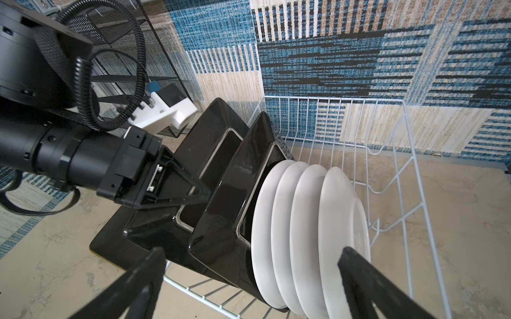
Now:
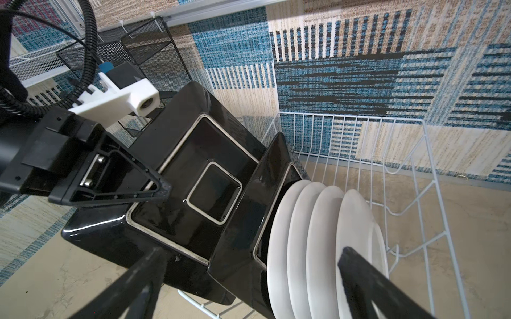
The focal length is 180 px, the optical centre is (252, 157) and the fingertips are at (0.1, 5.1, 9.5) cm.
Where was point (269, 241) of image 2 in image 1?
[253, 219]
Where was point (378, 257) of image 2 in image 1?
[360, 233]
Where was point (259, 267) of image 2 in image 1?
[243, 245]
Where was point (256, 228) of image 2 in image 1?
[240, 206]
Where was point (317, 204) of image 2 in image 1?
[300, 181]
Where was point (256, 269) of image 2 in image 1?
[240, 248]
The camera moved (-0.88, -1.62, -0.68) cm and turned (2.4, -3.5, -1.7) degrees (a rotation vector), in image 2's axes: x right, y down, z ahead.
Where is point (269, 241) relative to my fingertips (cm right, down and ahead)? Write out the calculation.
In image 1: (253, 219)
Lens distortion: small, but non-square pixels can throw off triangulation
Depth by eye ≈ 22.6 cm
Right of the camera ≈ 2.1 cm
Down from the camera ≈ 9.8 cm
From the fingertips = (right, down, depth) − fingertips = (2.1, 9.8, 22.6) − (0.1, 5.1, 9.5) = (2.0, 4.7, 13.1) cm
Would the fingertips close on that exact spot? no
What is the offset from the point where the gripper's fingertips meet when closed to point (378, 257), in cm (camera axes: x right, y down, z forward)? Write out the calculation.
In image 1: (360, 233)
Lens distortion: small
With the camera's turn undone = (360, 233) rotated by (-2.4, 3.5, 1.7) degrees = (375, 249)
Disparity in y = 249 − 257 = -8 px, too small to triangulate
Depth by eye ≈ 24.0 cm
Right of the camera ≈ 16.8 cm
Down from the camera ≈ 12.5 cm
From the fingertips = (right, down, depth) − fingertips = (16.8, 12.5, 24.0) − (0.1, 5.1, 9.5) = (16.7, 7.4, 14.5) cm
Would the fingertips close on that exact spot? no
